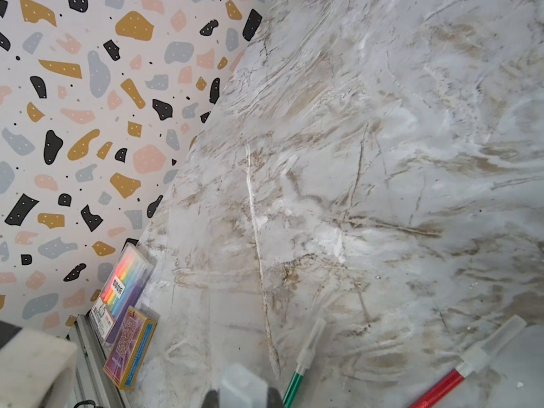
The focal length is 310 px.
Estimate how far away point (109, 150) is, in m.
0.559
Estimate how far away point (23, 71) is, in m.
0.463
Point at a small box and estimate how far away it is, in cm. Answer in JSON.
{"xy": [136, 330], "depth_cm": 42.9}
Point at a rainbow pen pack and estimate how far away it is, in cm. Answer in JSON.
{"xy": [127, 280], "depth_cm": 50.5}
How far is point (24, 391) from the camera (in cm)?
9.4
